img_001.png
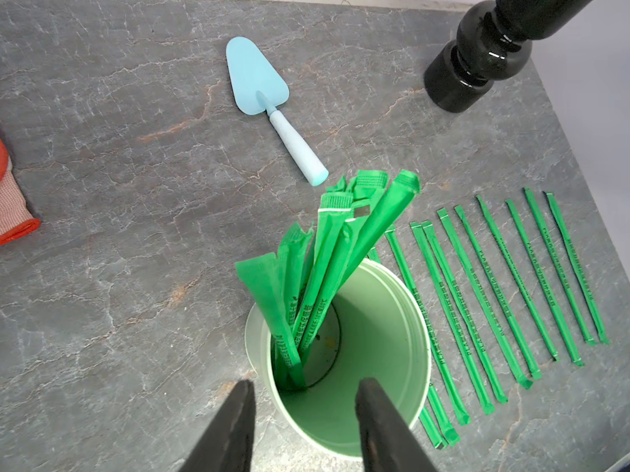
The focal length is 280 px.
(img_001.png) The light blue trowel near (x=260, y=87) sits 0.36 metres from the camera.
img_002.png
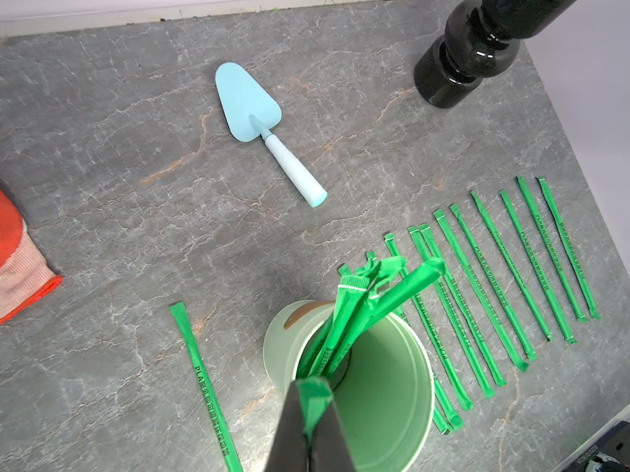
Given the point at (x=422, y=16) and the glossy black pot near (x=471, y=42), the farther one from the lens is the point at (x=422, y=16).
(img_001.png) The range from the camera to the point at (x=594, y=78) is 0.51 metres.
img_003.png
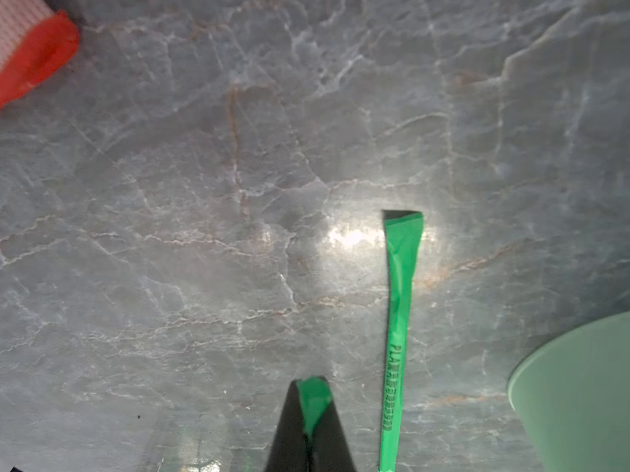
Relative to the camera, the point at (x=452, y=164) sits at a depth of 0.10 metres.
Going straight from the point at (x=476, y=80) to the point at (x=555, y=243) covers 0.07 metres.
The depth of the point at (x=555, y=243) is 0.11 metres.
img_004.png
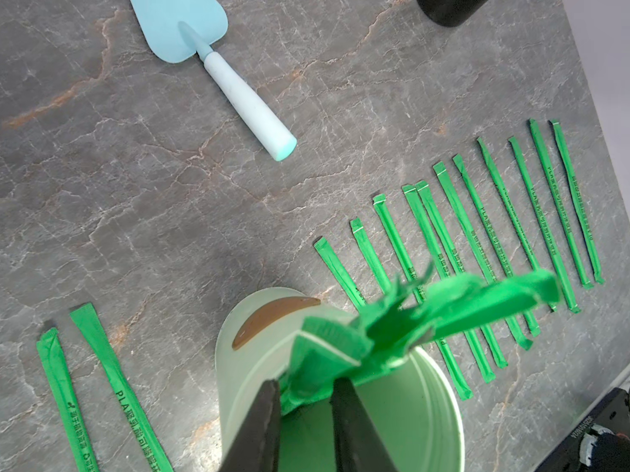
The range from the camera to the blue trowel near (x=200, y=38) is 0.24 metres.
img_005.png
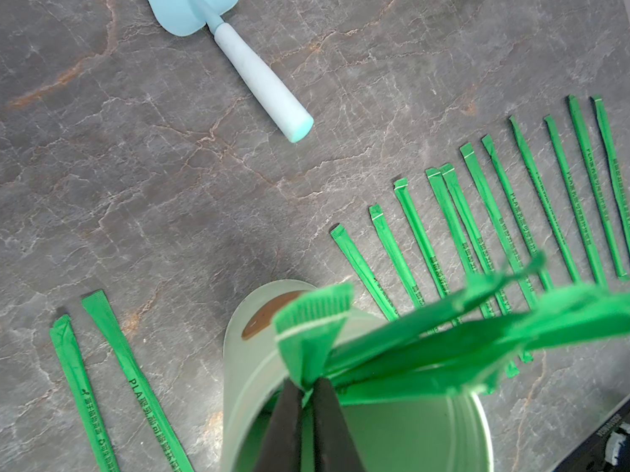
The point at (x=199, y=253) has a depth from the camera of 0.23 metres.
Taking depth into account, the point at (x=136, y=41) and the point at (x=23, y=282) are 0.19 metres apart.
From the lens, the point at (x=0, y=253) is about 0.19 metres away.
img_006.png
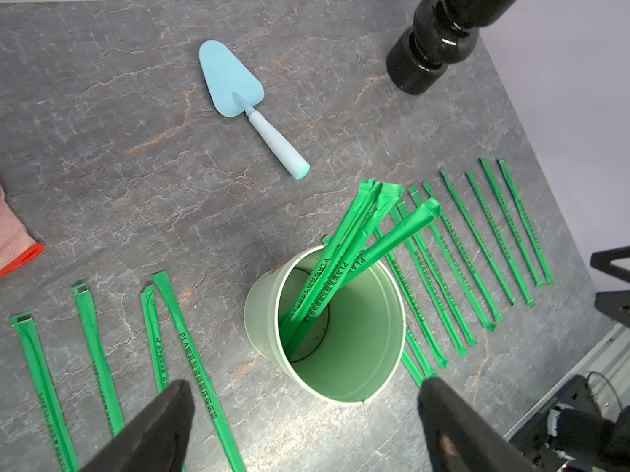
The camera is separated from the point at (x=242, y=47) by 0.40 metres.
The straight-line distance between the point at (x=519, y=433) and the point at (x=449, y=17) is 0.56 metres.
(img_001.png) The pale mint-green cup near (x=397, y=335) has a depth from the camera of 0.21 metres.
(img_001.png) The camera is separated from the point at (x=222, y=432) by 0.07 metres.
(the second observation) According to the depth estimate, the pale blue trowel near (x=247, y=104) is 0.36 metres from the camera.
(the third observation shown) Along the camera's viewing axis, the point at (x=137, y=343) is 0.16 metres out.
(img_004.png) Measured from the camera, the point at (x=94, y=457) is 0.20 metres away.
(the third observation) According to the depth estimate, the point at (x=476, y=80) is 0.08 metres from the camera.
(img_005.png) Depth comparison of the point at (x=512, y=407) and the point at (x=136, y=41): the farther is the point at (x=512, y=407).
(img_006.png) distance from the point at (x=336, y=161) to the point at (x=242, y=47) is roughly 0.20 metres
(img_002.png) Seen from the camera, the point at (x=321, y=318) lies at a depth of 0.19 metres.
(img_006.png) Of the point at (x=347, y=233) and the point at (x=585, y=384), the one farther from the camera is the point at (x=585, y=384).
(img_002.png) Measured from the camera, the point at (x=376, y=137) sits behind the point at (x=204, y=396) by 0.13 metres.
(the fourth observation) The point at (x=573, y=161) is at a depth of 0.43 metres.
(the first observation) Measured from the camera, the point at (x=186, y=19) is 0.36 metres away.
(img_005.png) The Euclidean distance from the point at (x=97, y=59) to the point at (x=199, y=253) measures 0.16 metres.
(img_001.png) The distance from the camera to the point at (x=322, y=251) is 0.14 metres.
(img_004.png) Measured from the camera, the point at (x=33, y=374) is 0.20 metres away.
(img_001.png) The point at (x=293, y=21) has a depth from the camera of 0.41 metres.
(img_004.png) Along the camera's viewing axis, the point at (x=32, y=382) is 0.19 metres out.
